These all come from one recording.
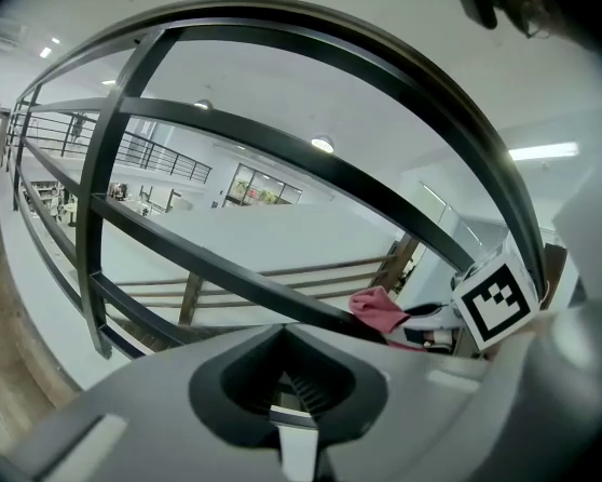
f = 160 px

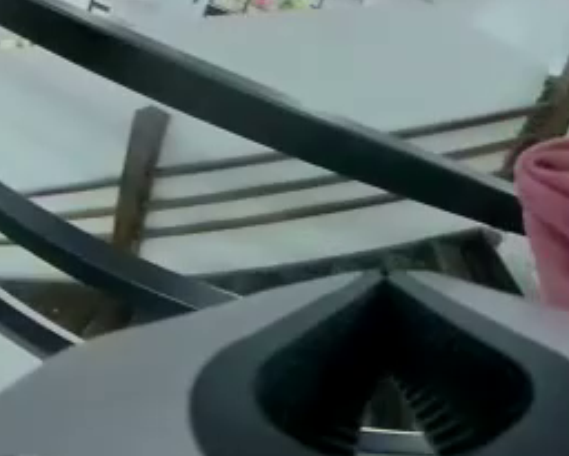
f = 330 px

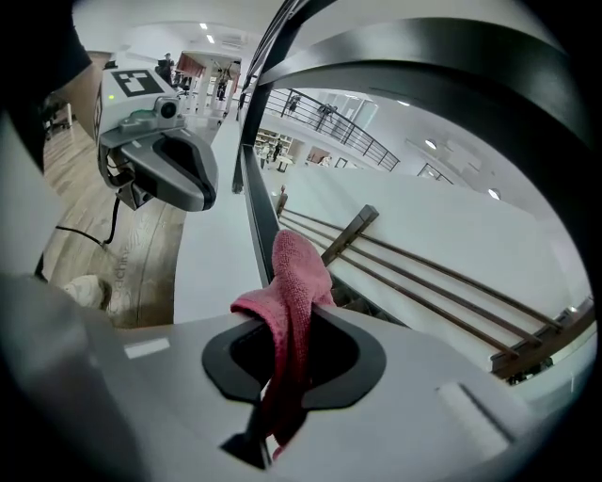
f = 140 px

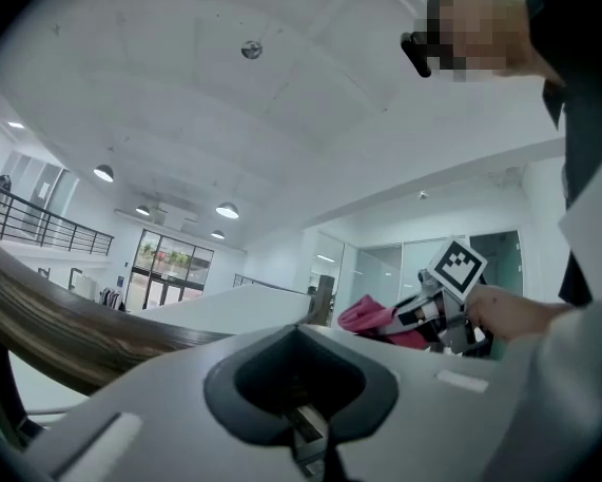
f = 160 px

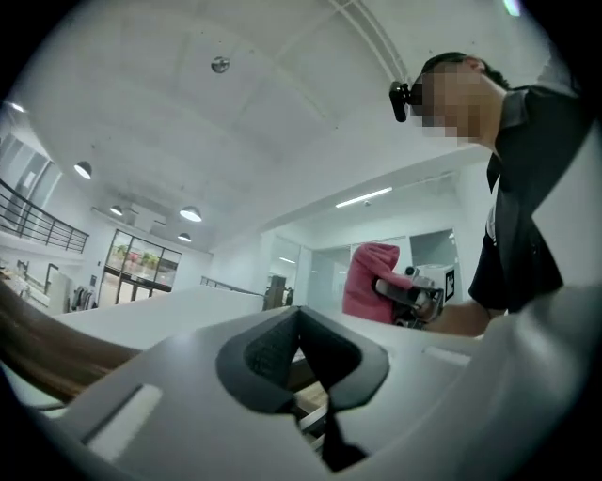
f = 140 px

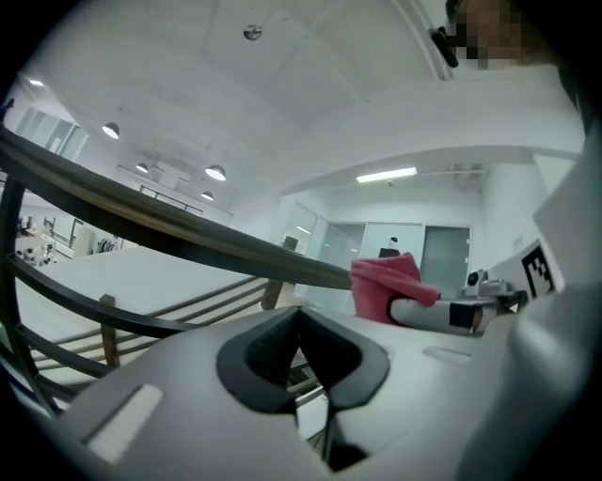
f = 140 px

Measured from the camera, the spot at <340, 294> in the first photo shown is 1.65 meters away.
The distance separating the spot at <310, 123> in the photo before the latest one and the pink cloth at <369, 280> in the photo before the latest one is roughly 2.75 meters.
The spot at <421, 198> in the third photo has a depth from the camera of 0.95 meters.
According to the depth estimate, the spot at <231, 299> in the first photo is 1.60 meters from the camera.
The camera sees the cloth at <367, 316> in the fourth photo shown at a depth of 0.23 meters.
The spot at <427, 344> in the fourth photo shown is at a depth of 0.19 meters.
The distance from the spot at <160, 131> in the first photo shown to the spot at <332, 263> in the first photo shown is 6.33 meters.
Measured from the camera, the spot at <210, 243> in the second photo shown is 1.93 meters away.
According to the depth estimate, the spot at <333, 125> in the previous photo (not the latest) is 1.85 meters from the camera.
